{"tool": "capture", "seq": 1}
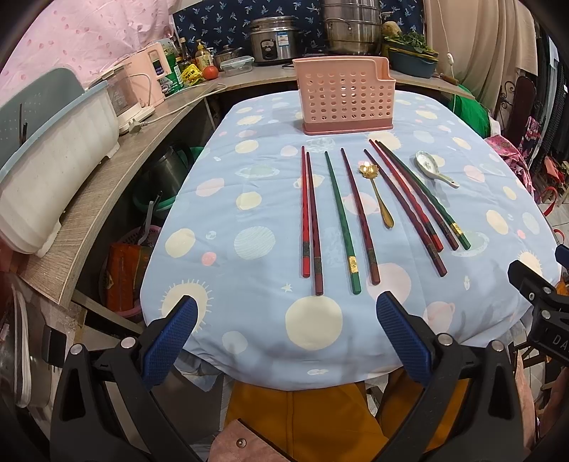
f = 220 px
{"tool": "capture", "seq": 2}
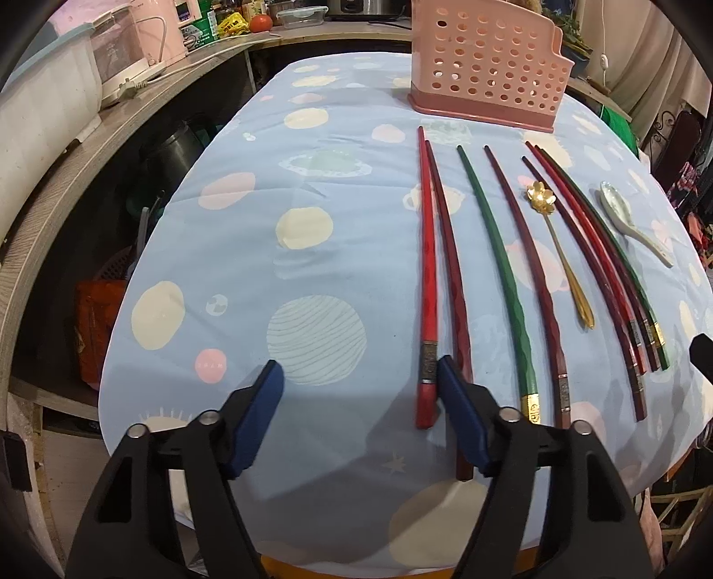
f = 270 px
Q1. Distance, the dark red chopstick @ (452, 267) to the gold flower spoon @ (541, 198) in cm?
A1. about 10.5 centimetres

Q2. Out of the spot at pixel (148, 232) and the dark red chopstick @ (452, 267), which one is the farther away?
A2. the spot at pixel (148, 232)

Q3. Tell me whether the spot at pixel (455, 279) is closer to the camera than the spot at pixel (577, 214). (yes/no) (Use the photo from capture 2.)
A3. yes

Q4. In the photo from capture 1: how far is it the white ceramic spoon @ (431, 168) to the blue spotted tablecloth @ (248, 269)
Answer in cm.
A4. about 31.2 centimetres

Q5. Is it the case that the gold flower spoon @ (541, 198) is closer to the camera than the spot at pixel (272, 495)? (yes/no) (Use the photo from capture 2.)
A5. no

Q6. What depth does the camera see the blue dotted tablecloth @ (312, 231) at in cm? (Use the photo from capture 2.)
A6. about 16.1 centimetres

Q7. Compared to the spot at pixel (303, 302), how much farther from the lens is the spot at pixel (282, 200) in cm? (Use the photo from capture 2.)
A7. about 3.7 centimetres

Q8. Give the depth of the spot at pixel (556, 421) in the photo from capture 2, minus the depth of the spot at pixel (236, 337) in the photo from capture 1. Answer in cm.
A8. -8.8 centimetres

